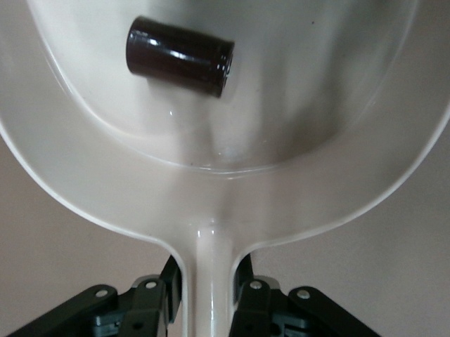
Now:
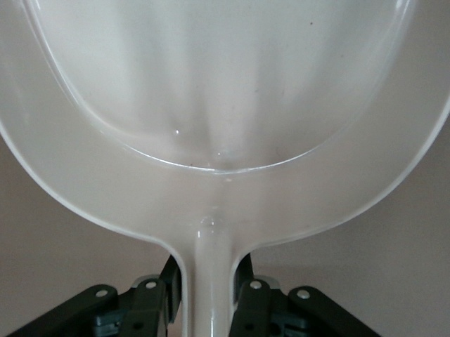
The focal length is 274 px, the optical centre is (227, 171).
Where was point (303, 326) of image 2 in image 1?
on the gripper
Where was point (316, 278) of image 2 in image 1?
hidden
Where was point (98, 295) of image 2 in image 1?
on the gripper
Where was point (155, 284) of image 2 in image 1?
on the gripper
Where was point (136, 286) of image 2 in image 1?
on the gripper
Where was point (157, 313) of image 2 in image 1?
on the gripper
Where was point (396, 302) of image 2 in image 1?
out of view
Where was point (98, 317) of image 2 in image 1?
on the gripper
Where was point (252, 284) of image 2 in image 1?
on the gripper
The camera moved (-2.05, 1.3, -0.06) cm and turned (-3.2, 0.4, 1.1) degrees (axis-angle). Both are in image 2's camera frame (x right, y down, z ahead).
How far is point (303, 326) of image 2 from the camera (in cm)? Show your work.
Match in image 1: it moves with the camera, so can't triangulate
Depth by eye ≈ 10.4 cm
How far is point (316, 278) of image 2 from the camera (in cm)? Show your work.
Match in image 1: hidden, so can't triangulate
Depth by eye ≈ 24.4 cm
